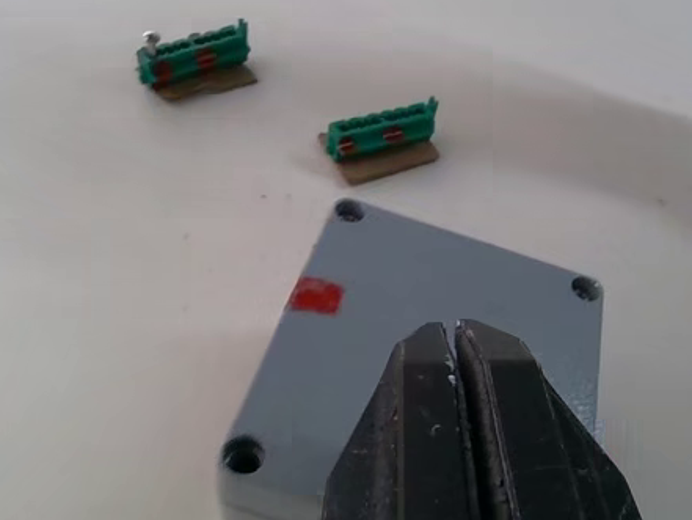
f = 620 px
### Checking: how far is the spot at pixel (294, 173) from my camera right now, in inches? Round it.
around 10 inches

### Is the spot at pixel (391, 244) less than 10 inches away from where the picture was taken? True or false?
true

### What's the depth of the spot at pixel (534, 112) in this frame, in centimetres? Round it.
around 29 centimetres

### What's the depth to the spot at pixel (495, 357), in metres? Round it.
around 0.08 metres

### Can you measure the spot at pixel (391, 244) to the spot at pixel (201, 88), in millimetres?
around 146 millimetres

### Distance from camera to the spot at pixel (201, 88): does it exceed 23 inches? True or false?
false

